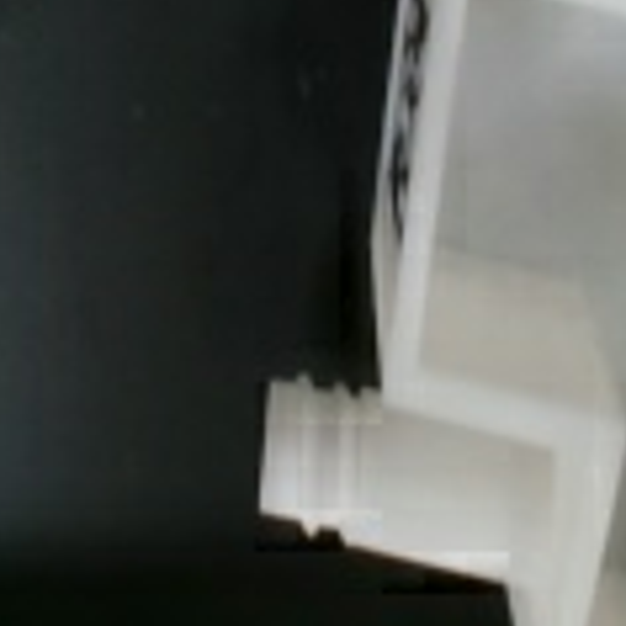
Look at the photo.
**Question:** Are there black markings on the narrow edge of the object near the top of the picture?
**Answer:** Yes, there are black markings on that edge.

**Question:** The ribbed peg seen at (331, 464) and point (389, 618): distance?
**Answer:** Somewhere around 3.9 cm.

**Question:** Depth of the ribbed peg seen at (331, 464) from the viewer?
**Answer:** 13.2 cm or so.

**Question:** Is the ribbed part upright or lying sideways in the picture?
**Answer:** Lying sideways

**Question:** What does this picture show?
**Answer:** A blurry close-up shows a pale plastic object with a ribbed part sticking out to the left, against a dark background.

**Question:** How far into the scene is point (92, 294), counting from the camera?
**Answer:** 14.7 cm, roughly.

